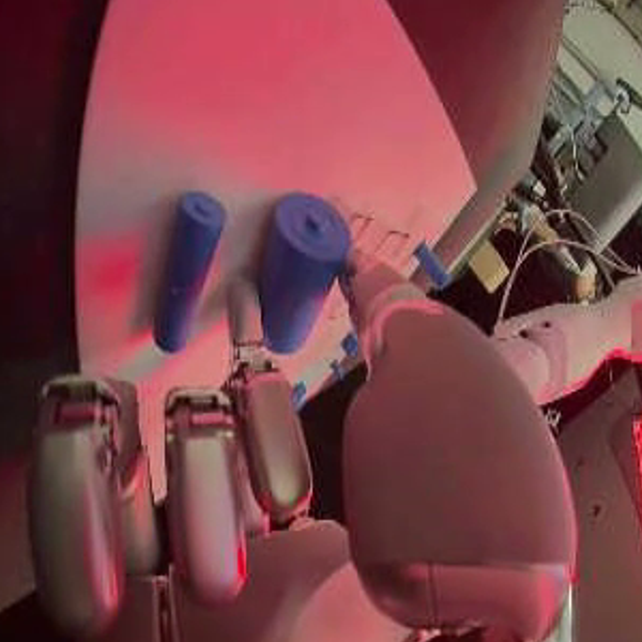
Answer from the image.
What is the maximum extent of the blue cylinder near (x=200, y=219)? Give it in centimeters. About 4.7 centimeters.
